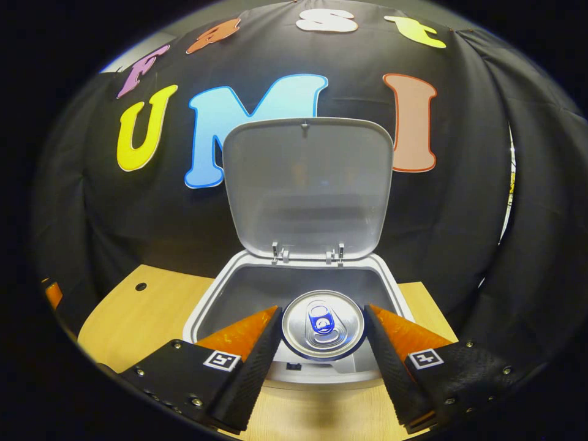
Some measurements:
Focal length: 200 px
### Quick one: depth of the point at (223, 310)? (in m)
0.199

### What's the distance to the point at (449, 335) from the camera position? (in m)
0.270

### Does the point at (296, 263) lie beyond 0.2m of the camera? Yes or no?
yes

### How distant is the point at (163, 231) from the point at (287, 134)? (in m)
0.563

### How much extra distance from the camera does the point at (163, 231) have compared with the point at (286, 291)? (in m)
0.249

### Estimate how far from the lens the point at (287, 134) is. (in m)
0.186

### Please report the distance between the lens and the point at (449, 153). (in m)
0.357

